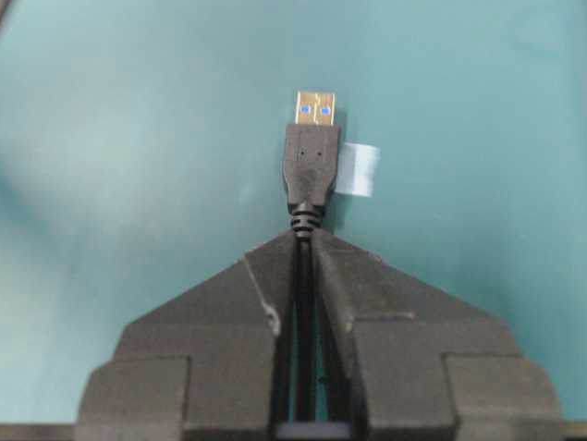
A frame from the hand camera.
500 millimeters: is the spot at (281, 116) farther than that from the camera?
No.
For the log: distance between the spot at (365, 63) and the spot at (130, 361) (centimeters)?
About 14.8 centimeters.
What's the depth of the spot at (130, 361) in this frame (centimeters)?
Close to 7.1 centimeters.
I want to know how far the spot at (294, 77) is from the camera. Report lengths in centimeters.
19.5 centimeters.
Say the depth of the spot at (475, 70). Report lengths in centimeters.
Depth: 19.4 centimeters.
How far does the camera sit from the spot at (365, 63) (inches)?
It's about 7.7 inches away.
